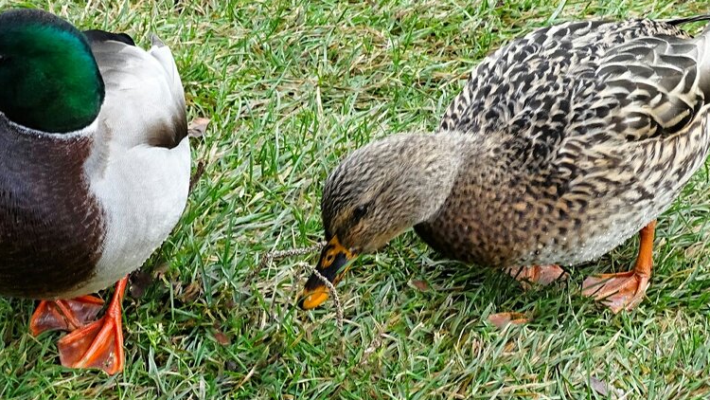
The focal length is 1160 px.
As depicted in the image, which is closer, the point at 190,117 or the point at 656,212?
the point at 656,212

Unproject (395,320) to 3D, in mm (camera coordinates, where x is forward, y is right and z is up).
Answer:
(3543, 124, -371)

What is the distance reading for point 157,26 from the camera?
4454 mm

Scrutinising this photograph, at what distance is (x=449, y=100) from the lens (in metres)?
4.39

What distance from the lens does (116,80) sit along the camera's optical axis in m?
3.35

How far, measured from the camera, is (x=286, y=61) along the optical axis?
4.42m

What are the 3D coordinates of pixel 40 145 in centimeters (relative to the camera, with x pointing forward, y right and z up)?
(293, -80, 14)

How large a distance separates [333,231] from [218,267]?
540 mm

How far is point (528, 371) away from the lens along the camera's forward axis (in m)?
3.43

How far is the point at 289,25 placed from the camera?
4.57 m

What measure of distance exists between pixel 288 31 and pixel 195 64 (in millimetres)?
439

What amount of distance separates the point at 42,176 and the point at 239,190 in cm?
106

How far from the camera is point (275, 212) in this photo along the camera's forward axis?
3.84m

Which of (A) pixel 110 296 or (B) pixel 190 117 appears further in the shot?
(B) pixel 190 117

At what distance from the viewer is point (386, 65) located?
176 inches

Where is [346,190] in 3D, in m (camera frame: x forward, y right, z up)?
(3.15, -0.02, 0.03)

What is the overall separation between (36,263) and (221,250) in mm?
802

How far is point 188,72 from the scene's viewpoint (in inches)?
169

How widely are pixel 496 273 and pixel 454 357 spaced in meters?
0.39

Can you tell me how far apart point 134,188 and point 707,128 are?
1.86 meters
